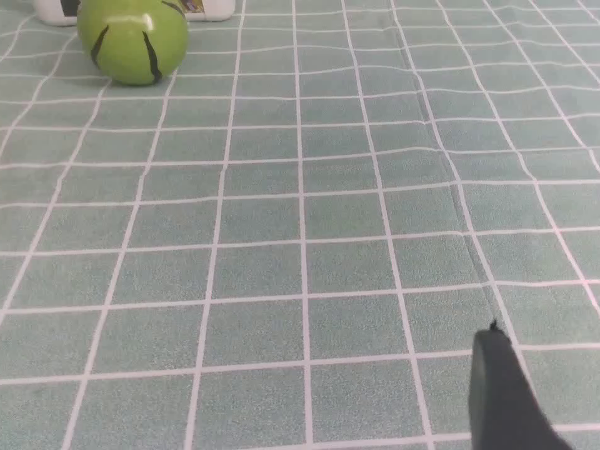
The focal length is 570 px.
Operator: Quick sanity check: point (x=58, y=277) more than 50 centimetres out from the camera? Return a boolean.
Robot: False
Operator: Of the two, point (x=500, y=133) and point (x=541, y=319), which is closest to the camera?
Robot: Point (x=541, y=319).
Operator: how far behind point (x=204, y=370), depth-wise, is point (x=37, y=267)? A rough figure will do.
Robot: 5 centimetres.
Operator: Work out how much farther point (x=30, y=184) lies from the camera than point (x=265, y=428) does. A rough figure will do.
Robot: 13 centimetres.
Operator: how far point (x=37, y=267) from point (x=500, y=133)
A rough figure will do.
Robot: 30 centimetres.
